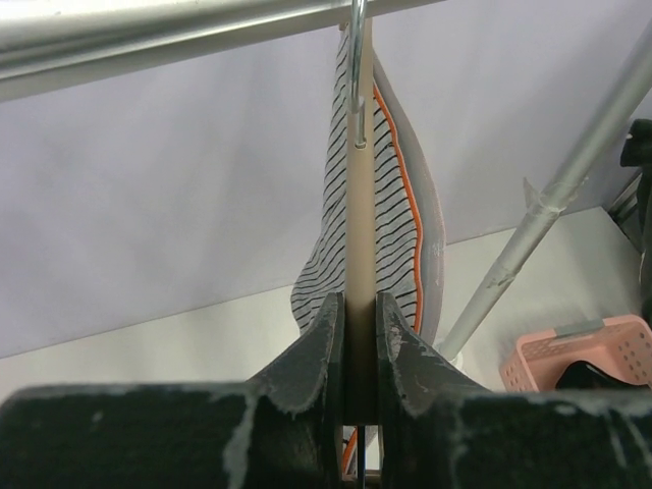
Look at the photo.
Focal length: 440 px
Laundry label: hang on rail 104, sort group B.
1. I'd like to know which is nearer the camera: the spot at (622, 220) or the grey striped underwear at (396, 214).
Going with the grey striped underwear at (396, 214).
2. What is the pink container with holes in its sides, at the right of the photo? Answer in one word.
Basket
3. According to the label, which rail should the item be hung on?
Rail 104
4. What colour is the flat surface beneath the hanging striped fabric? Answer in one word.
White
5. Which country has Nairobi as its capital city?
Nairobi is the capital of Kenya.
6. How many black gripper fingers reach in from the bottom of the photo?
There are two black gripper fingers.
